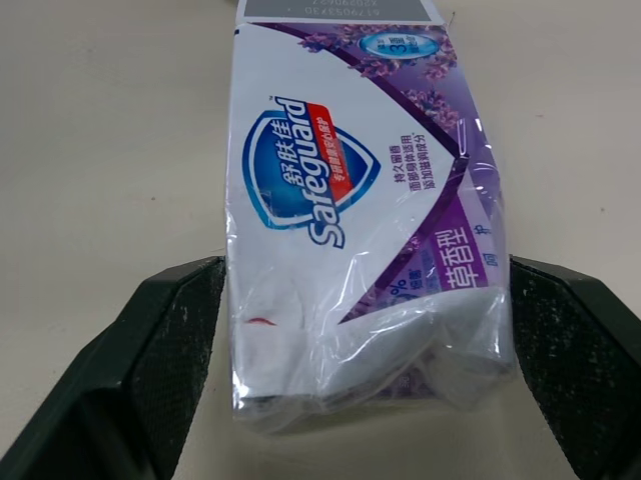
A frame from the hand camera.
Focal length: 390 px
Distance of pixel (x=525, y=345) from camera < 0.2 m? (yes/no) Yes
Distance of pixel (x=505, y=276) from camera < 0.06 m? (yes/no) No
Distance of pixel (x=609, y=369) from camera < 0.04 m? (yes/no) No
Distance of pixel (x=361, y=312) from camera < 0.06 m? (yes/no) No
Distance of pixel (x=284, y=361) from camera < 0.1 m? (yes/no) Yes
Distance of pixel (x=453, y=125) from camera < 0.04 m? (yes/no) No
